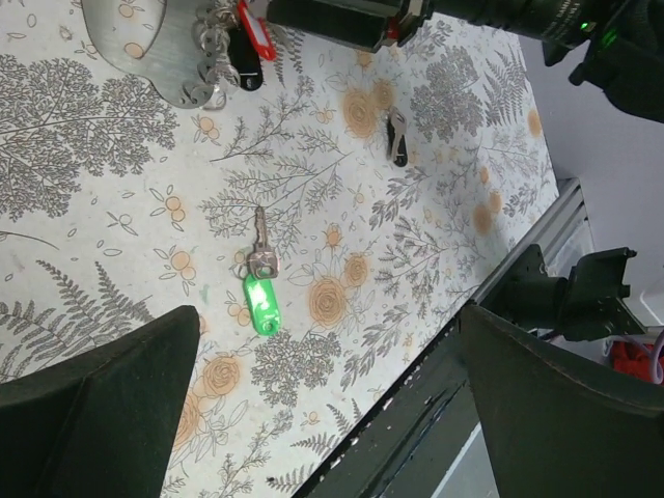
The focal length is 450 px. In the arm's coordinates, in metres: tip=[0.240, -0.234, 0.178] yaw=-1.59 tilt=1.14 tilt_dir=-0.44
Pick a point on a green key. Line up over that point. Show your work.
Green key: pixel (257, 287)
Going straight down, the gripper lands at: (151, 304)
Offset right in the picture ≈ 0.075 m
Offset up in the picture ≈ 0.011 m
Picture right, in the arm's axes = (cos(yaw), sin(yaw)) = (cos(-1.59), sin(-1.59)) = (-0.019, -1.000)
Picture up, in the arm's axes = (-sin(yaw), cos(yaw)) = (1.000, -0.019)
Move = offset right · picture right + offset up · picture up = 0.075 · (-0.019, -1.000) + 0.011 · (1.000, -0.019) = (0.010, -0.075) m
Goal = tip + move = (0.240, -0.234) + (0.010, -0.075) = (0.250, -0.309) m
Length of the move = √(0.010² + (-0.075)²) = 0.076 m
Already lined up (within 0.02 m)? 0.076 ≥ 0.02, so no
